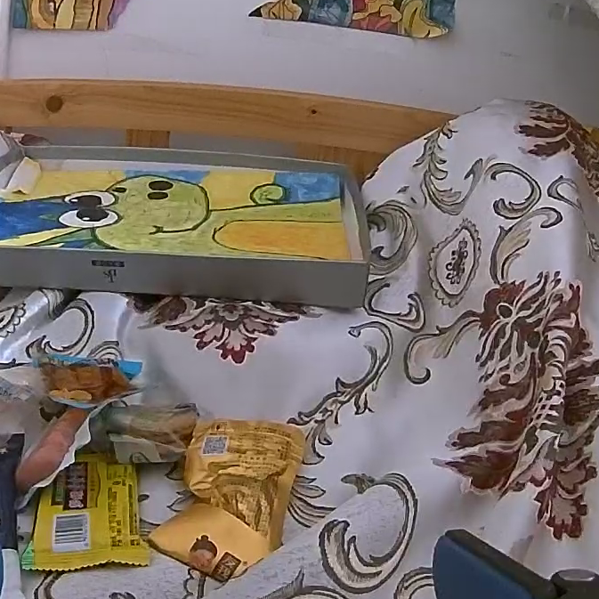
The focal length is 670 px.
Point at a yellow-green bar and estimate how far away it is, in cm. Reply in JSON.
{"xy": [87, 514], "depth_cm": 31.1}
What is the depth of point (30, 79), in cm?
68.1
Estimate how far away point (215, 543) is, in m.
0.30
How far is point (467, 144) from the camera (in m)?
0.55
